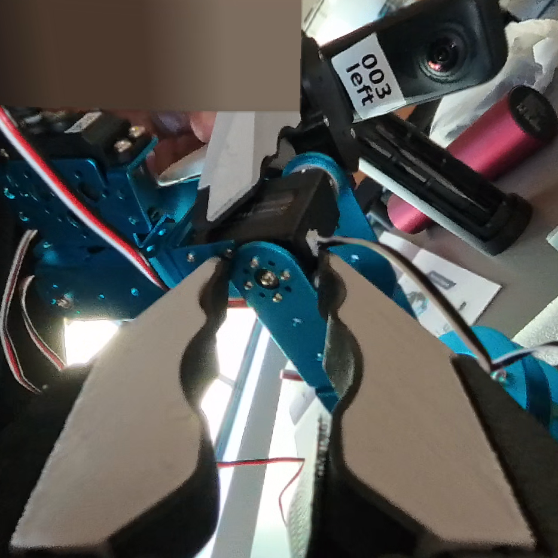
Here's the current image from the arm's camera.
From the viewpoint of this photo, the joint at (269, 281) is 0.146 m away.
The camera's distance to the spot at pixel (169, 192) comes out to 0.203 m.
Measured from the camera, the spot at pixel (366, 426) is 0.078 m away.
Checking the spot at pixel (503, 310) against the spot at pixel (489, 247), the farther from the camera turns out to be the spot at pixel (489, 247).
